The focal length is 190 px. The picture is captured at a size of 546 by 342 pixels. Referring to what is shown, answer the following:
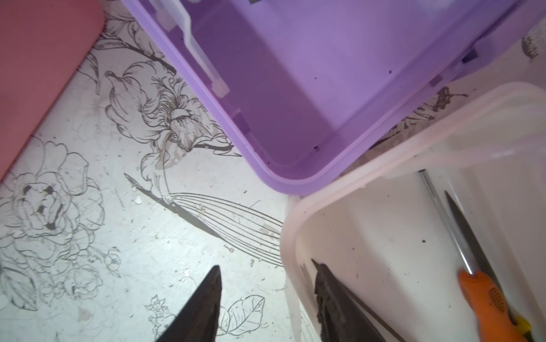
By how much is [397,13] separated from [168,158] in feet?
0.760

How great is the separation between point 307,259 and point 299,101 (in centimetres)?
12.8

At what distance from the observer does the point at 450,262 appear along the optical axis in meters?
0.171

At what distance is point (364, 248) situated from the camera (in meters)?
0.169

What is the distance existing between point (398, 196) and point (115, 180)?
0.247 m

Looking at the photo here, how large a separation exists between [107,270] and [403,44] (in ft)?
1.038

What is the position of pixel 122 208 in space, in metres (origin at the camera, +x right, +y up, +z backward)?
(-0.125, -0.032, -0.165)

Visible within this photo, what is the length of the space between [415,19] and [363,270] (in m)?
0.210

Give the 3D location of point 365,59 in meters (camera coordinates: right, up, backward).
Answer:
(0.085, 0.088, -0.167)

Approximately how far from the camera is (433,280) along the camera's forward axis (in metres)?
0.170

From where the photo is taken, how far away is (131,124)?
0.165 metres

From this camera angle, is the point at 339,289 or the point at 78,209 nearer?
the point at 339,289

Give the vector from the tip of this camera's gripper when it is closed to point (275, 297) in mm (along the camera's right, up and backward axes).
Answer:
(6, -55, -73)

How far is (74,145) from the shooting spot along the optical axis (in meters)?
0.164

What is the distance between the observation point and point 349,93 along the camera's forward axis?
0.167 m

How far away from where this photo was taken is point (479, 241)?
0.171m

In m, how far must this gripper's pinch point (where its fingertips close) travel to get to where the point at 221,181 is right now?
0.091

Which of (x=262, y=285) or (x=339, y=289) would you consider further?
(x=262, y=285)

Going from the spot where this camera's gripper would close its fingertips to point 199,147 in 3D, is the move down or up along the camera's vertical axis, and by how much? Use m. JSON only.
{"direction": "up", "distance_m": 0.067}

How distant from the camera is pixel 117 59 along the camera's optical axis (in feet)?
0.538

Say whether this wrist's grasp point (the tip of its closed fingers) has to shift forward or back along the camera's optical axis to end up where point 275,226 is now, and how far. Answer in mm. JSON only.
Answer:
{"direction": "forward", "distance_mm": 72}

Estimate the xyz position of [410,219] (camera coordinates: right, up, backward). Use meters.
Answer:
(0.126, -0.042, -0.169)

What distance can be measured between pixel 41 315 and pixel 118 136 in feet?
0.521

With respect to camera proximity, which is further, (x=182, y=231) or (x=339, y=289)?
(x=182, y=231)

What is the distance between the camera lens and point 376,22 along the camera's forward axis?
6.56 inches
